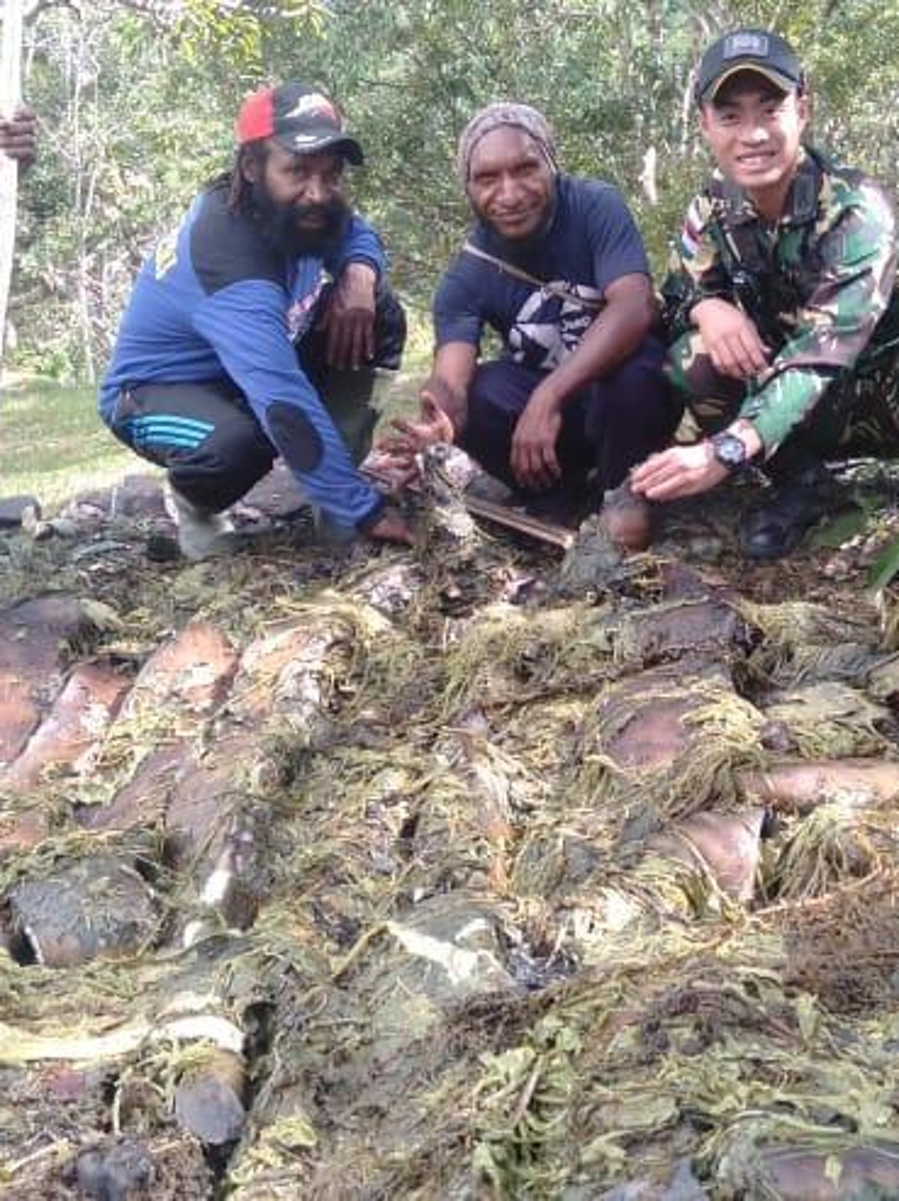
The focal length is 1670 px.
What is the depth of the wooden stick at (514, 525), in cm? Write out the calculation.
Opposite edges: (463, 502), (574, 541)
Actual span ~ 30.7 cm
Apparent span = sqrt((574 - 463)**2 + (541 - 502)**2) = 118 px
Depth = focal length * actual span / apparent span = 1670 * 30.7 / 118 = 434.5 cm
